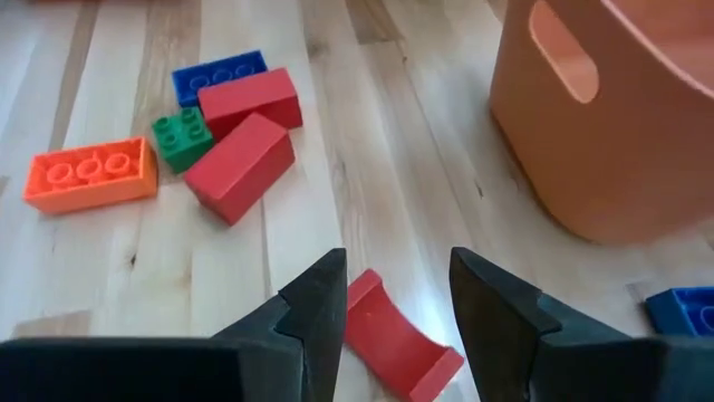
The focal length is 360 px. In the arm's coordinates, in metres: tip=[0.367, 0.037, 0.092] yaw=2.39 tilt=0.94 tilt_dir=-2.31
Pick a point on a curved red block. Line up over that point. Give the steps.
Curved red block: at (397, 337)
Where the gripper would land: (383, 333)
Error right in the image ≈ 0.007 m
Error up in the image ≈ -0.002 m
Image right, in the arm's axes = (cos(yaw), sin(yaw)) = (cos(2.39), sin(2.39)) = (-0.731, 0.683)
Image up, in the arm's axes = (-sin(yaw), cos(yaw)) = (-0.683, -0.731)
Move = error right · image right + error up · image up = 0.007 · (-0.731, 0.683) + (-0.002) · (-0.683, -0.731) = (-0.004, 0.006) m
Goal = tip + move = (0.367, 0.037) + (-0.004, 0.006) = (0.363, 0.043) m
Distance to move = √((-0.004)² + 0.006²) = 0.007 m
Already lined up (within 0.02 m)? 0.007 < 0.02, so yes
